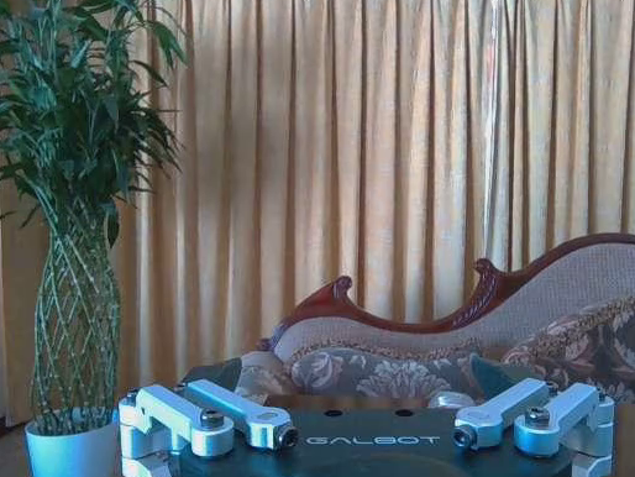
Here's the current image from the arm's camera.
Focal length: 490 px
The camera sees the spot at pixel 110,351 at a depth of 6.2 ft.
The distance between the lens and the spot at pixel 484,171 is 7.9 ft.
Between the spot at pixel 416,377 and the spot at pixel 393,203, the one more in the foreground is the spot at pixel 416,377.
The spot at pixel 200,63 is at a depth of 8.2 ft.
